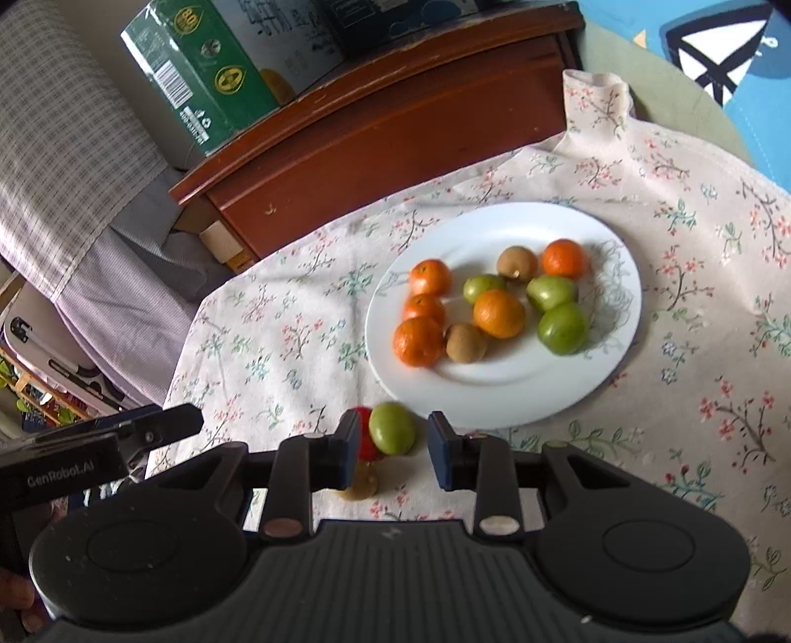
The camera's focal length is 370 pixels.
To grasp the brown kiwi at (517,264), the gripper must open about 2.9 cm.
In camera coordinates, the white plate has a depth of 20.7 cm.
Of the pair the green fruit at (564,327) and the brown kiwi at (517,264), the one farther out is the brown kiwi.
